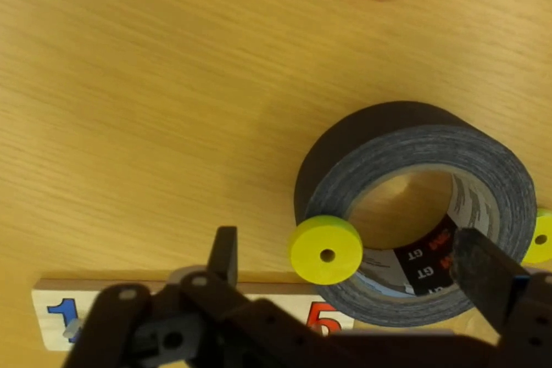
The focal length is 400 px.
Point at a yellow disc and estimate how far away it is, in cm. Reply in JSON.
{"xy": [325, 250], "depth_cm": 20.2}
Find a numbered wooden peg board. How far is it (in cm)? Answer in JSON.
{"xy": [62, 296], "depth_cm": 26.8}
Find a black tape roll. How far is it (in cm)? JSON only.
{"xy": [401, 137], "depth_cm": 18.3}
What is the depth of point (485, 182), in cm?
19.2
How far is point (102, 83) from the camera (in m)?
0.22
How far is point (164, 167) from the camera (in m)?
0.24
